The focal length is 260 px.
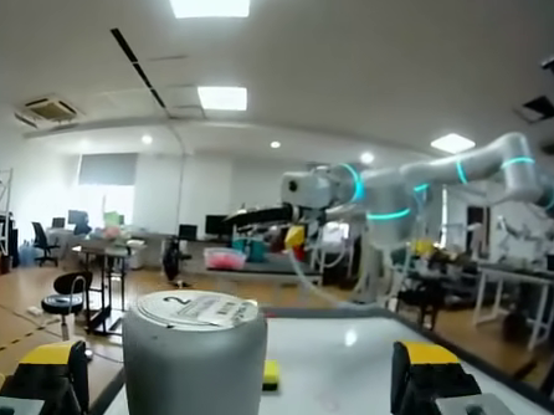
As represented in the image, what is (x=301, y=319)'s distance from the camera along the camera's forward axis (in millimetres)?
637

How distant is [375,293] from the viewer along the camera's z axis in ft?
7.254

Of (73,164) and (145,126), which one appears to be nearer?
(145,126)

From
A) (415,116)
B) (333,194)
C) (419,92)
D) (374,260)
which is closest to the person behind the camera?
(333,194)

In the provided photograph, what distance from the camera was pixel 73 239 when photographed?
367.3 cm

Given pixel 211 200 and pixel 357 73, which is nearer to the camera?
pixel 357 73

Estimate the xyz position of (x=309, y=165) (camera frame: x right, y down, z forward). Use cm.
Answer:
(65.9, -82.5, 515.8)

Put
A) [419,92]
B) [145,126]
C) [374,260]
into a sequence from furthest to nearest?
[145,126] > [419,92] > [374,260]

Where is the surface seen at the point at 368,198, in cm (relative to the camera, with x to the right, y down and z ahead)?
(20.4, -2.3, 56.3)

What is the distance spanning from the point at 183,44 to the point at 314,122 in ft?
7.574

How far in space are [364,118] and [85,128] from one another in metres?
4.373

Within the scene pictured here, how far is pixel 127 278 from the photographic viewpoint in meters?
3.662

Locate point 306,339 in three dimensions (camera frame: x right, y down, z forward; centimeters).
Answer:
(6.9, 27.9, 51.0)

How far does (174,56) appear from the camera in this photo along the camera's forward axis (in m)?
2.172

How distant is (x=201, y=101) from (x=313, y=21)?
1924 mm

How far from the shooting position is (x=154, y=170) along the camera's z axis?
177.28 inches

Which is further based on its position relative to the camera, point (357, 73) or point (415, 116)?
point (415, 116)

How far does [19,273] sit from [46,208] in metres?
1.631

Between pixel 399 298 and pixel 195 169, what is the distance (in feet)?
12.870

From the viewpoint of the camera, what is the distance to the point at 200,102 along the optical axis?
324.7cm

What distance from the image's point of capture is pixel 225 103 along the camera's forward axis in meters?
3.277

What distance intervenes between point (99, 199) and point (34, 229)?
1466mm

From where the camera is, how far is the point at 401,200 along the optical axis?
527 millimetres
